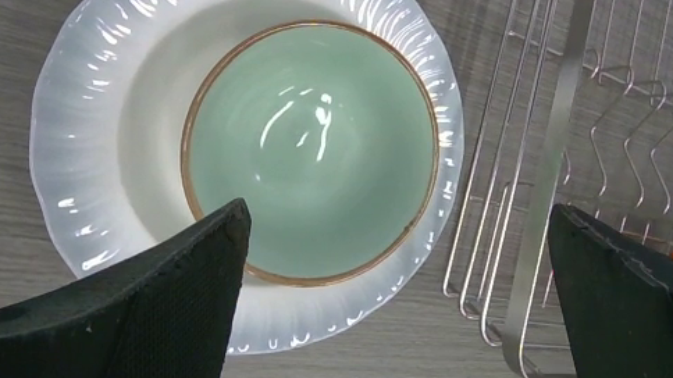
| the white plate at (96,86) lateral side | Left |
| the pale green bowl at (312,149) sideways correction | 51 mm left |
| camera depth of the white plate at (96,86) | 227 mm |
